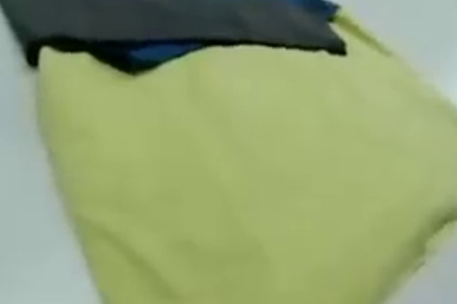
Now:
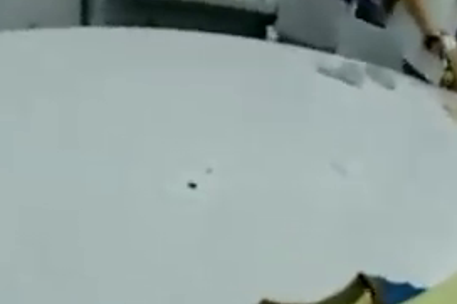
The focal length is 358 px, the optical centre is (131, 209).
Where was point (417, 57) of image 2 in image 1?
out of view
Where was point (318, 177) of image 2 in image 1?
out of view
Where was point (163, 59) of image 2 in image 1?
out of view
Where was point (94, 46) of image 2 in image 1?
out of view
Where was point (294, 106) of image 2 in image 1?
out of view
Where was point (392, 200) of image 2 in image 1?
out of view
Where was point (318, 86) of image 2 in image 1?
out of view
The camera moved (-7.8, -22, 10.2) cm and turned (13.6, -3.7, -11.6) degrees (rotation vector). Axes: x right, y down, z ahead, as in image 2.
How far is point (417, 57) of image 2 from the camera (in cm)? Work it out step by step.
Match in image 1: out of view, so can't triangulate
Depth ≈ 104.1 cm
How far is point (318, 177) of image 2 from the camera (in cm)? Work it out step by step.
Match in image 1: out of view, so can't triangulate
Depth ≈ 39.7 cm
